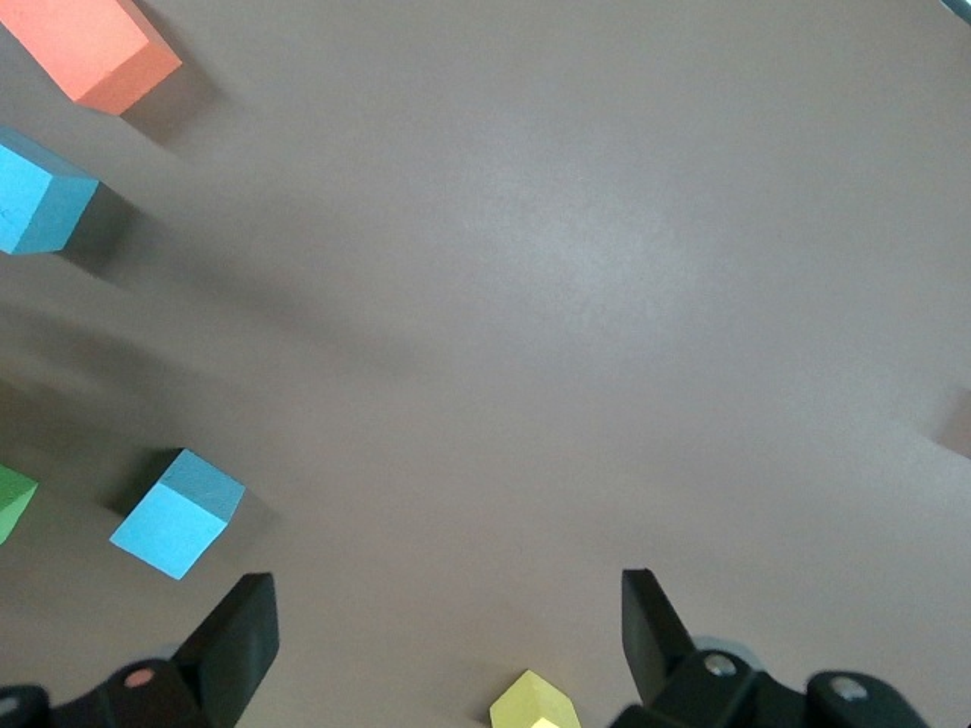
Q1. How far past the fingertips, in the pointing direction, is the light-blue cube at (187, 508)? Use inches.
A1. 10 in

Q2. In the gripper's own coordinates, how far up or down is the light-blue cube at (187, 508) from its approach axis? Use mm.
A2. down by 75 mm

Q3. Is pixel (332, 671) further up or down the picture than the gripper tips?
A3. down

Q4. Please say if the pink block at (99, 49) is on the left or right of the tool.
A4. left

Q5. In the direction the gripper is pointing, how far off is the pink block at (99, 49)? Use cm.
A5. 21 cm

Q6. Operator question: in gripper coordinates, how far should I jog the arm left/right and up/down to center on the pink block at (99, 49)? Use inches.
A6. left by 9 in, then up by 9 in

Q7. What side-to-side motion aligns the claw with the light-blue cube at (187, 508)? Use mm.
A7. left by 208 mm

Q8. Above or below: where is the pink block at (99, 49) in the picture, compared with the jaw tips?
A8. above

